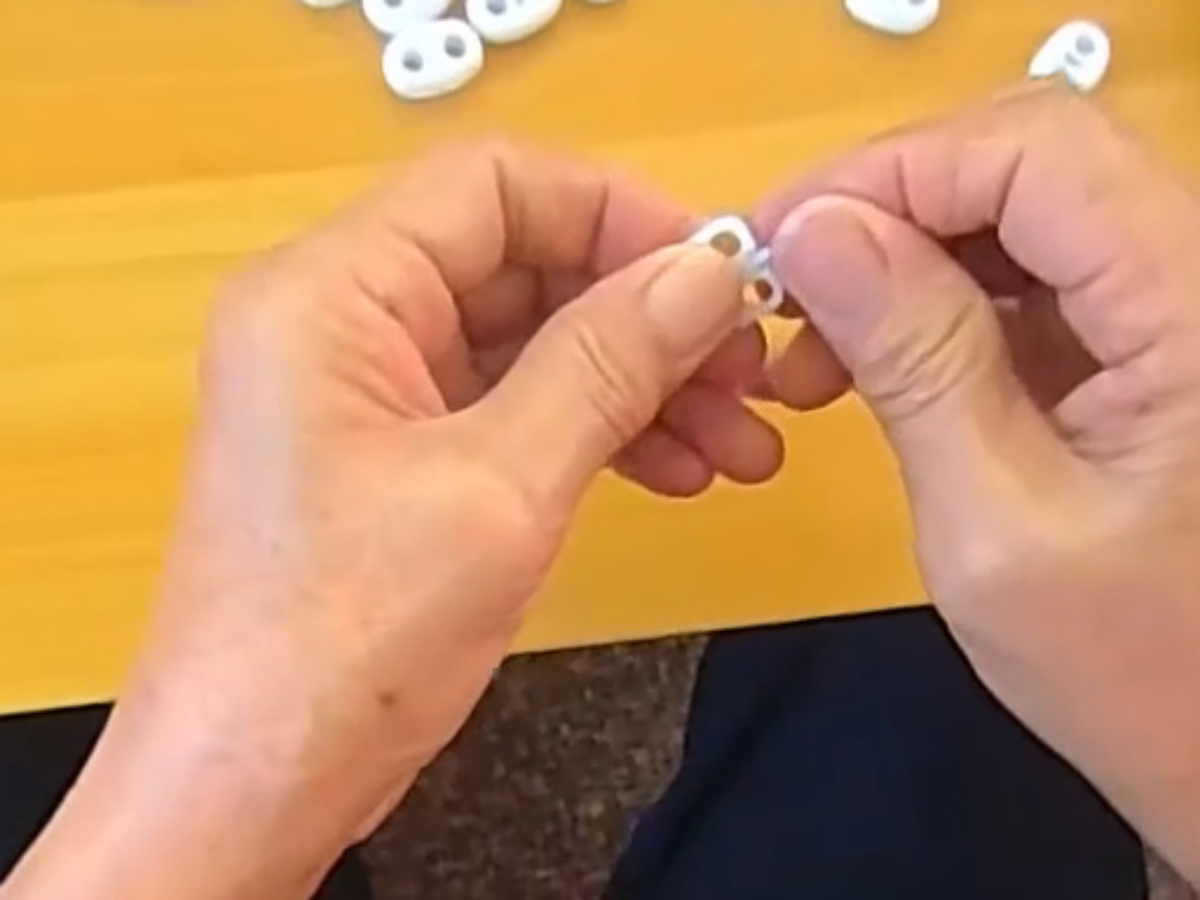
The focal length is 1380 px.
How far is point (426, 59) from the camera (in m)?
0.311
